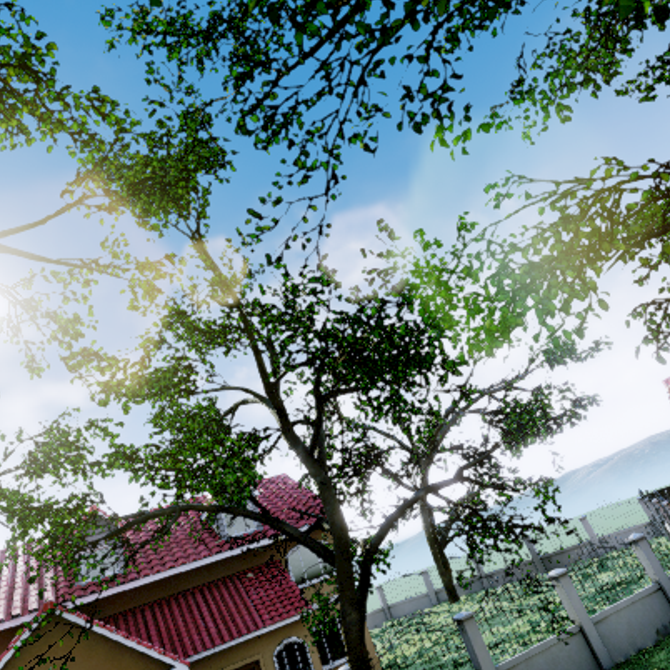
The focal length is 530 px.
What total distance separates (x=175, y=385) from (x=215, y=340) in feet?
6.12

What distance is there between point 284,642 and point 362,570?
10614 millimetres

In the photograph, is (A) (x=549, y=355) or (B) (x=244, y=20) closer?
(B) (x=244, y=20)

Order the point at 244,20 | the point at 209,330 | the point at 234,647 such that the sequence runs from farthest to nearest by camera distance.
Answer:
the point at 234,647 > the point at 209,330 > the point at 244,20

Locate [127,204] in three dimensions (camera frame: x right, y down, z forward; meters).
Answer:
(-4.83, -3.05, 11.54)

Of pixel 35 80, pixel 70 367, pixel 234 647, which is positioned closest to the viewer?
pixel 35 80

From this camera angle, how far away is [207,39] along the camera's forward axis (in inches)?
337

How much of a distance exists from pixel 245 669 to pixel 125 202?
17509 mm

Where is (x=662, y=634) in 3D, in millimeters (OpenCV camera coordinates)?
(9558, 8674, 18531)

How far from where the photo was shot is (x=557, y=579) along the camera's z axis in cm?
1791

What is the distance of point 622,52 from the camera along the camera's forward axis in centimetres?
828

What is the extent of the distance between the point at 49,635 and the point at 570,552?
32.7 m

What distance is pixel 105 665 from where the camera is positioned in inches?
624

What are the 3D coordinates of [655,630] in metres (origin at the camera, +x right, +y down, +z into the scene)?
(9.36, 8.58, 18.49)

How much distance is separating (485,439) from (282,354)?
729 centimetres

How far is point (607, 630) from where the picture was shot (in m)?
17.8

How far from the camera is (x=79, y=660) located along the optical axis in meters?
15.6

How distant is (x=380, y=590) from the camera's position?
42729 mm

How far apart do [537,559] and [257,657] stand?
24.1 meters

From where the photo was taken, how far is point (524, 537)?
39.4 metres

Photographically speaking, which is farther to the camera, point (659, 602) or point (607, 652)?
point (659, 602)

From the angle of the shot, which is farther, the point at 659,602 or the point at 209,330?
the point at 659,602

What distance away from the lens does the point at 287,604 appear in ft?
73.3
